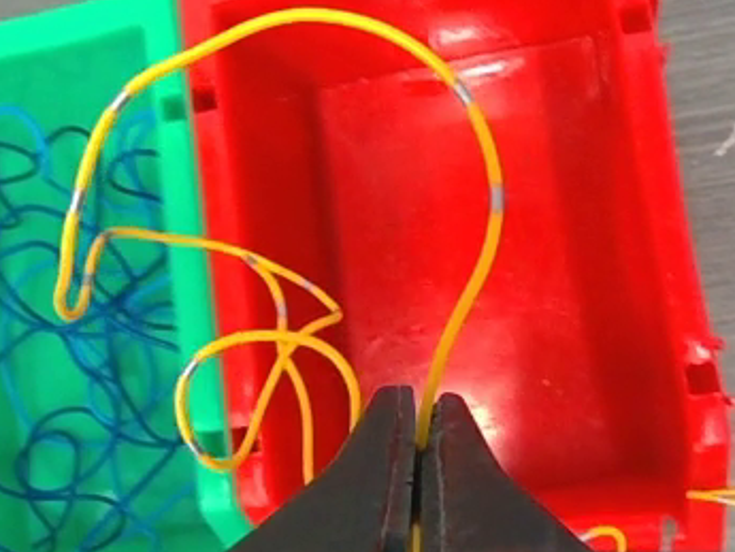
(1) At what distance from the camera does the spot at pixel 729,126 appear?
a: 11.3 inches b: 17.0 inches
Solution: a
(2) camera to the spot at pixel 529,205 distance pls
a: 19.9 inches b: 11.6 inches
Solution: b
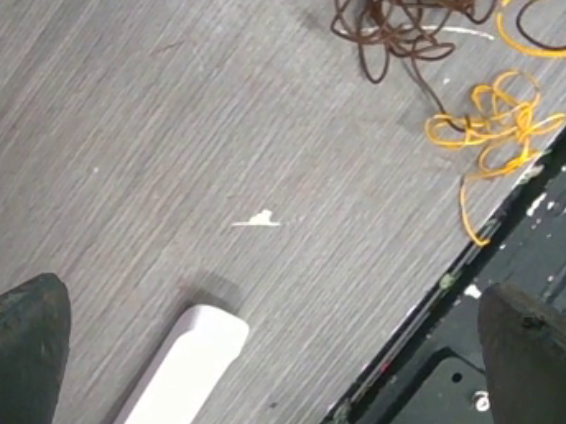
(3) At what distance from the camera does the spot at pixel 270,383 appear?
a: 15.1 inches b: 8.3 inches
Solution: a
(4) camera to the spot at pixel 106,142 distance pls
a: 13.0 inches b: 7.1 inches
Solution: a
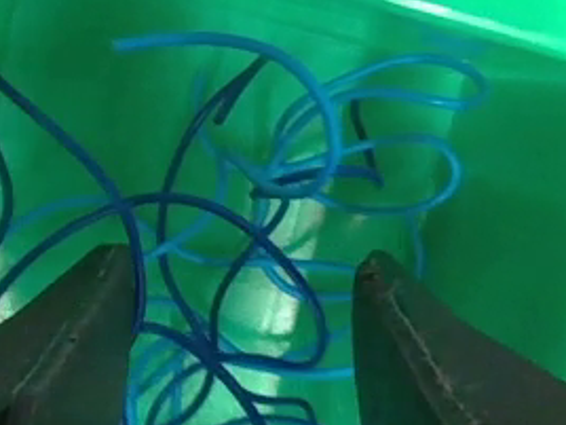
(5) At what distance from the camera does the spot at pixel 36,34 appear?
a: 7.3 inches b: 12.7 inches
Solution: a
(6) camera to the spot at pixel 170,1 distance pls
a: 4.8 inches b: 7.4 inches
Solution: b
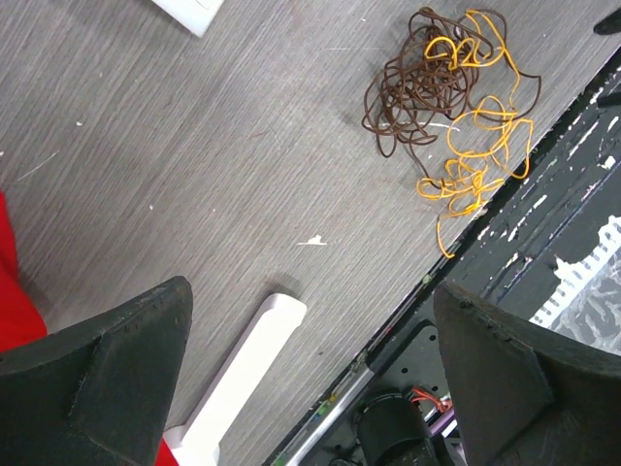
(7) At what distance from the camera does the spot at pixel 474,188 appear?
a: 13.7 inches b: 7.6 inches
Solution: a
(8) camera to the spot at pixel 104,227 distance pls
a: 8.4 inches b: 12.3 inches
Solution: b
